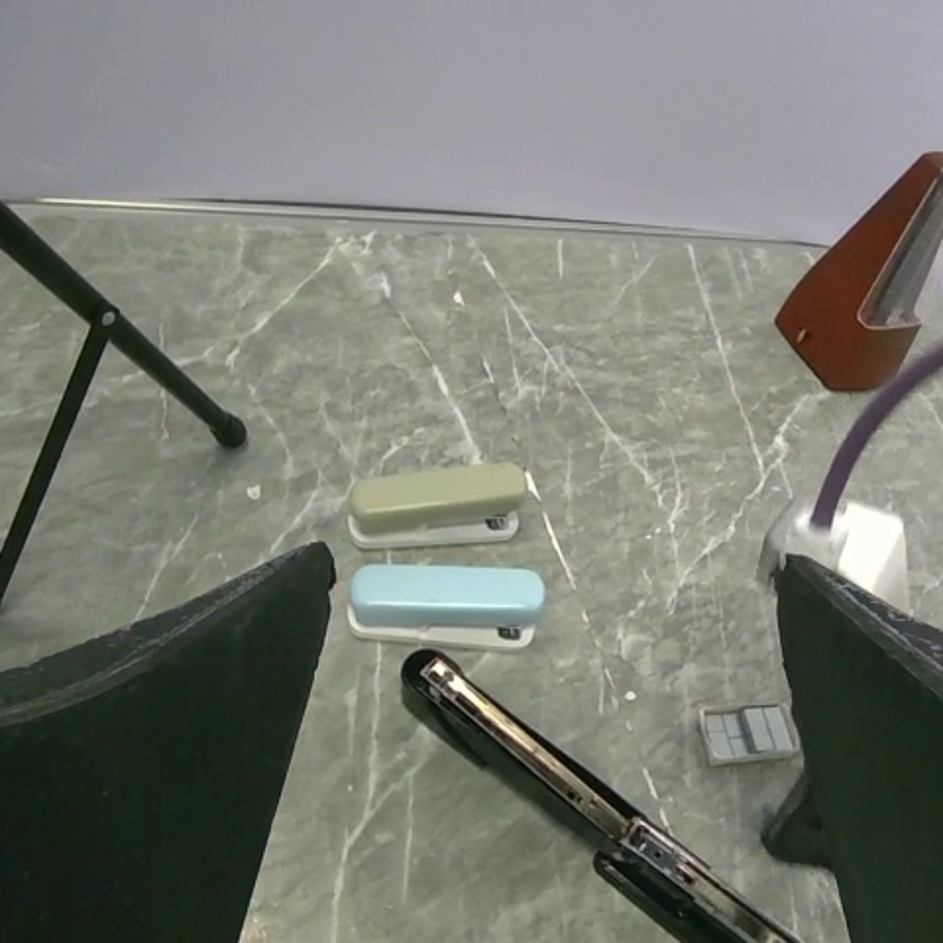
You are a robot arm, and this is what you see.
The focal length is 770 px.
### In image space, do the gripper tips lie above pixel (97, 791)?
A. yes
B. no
A

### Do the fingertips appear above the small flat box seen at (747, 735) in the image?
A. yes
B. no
A

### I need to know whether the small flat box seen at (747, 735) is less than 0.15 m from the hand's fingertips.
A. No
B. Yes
A

